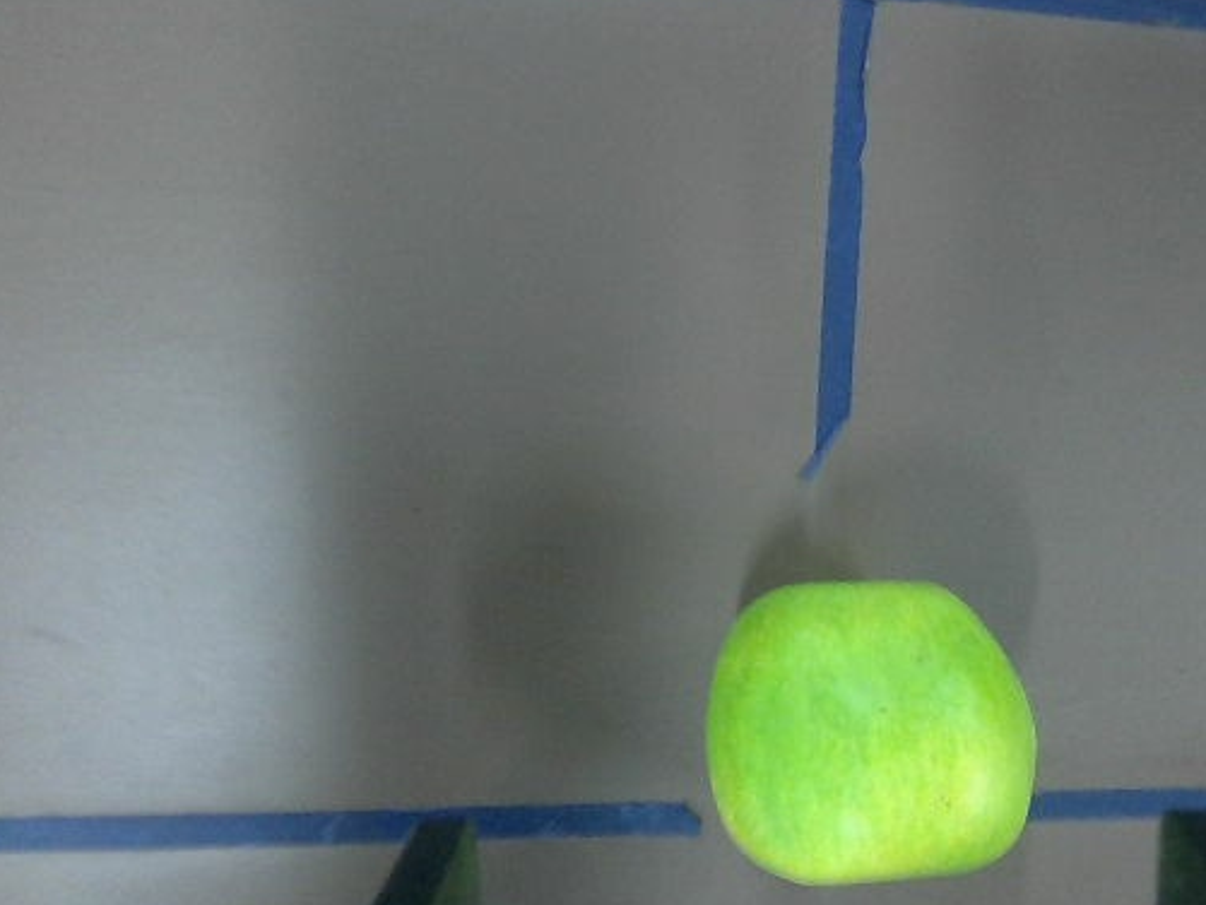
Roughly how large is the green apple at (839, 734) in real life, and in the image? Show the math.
Actual size ≈ 7.9 cm
Endpoints: (708, 734), (1033, 734)
Size in pixels = 1033 - 708 = 325 px
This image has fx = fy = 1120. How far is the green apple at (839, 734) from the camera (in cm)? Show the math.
Depth = focal length · actual size / size in pixels = 1120 · 7.9 / 325 = 27.2 cm
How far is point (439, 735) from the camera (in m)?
0.309
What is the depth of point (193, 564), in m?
0.294
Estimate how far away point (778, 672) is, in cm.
26.5
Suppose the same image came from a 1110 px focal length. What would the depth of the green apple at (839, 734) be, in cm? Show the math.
Depth = focal length · actual size / size in pixels = 1110 · 7.9 / 325 = 27.0 cm
